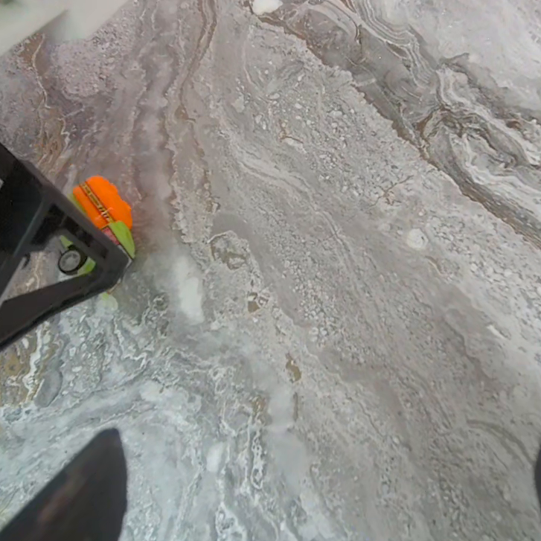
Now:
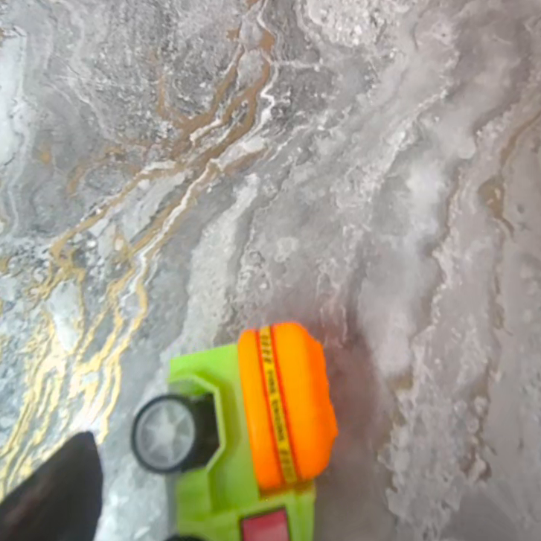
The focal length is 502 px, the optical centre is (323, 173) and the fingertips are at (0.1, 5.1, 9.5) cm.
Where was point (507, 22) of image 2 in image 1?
[161, 48]
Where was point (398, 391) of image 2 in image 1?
[171, 201]
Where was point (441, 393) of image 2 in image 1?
[189, 191]
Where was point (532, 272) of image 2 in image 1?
[208, 130]
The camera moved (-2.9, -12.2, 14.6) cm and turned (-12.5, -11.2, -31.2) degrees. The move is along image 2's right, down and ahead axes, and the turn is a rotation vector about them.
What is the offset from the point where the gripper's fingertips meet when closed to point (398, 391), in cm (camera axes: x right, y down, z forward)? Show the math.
In image 1: (171, 201)
Lens distortion: small
With the camera's turn undone = (171, 201) rotated by (12.5, 11.2, 31.2) degrees = (303, 40)
Shift in y = 40 - 391 = -351 px
Pixels from centre = 40 - 173 = -133 px
Depth = (focal length * move down - pixels from centre * move ahead) / shift = (502 * (-12.2) - (-133) * 14.6) / (-351) = (-6124.4 - (-1941.8)) / (-351) = -4182.6 / (-351) = 11.9 cm
Right of the camera: about 1.8 cm
Down from the camera: about 4.8 cm
From the fingertips = (right, down, depth) - fingertips = (1.8, 4.8, 11.9) - (0.1, 5.1, 9.5) = (1.7, -0.3, 2.4) cm
If I closed now, would that point be between the fingertips? no
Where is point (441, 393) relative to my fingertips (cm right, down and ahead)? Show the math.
In image 1: (189, 191)
Lens distortion: small
With the camera's turn undone = (189, 191) rotated by (12.5, 11.2, 31.2) degrees = (323, 40)
Shift in y = 40 - 393 = -353 px
Pixels from centre = 40 - 173 = -133 px
Depth = (focal length * move down - pixels from centre * move ahead) / shift = (502 * (-12.2) - (-133) * 14.6) / (-353) = (-6124.4 - (-1941.8)) / (-353) = -4182.6 / (-353) = 11.8 cm
Right of the camera: about 2.8 cm
Down from the camera: about 4.8 cm
From the fingertips = (right, down, depth) - fingertips = (2.8, 4.8, 11.8) - (0.1, 5.1, 9.5) = (2.7, -0.3, 2.3) cm
If I closed now, would that point be between the fingertips? no
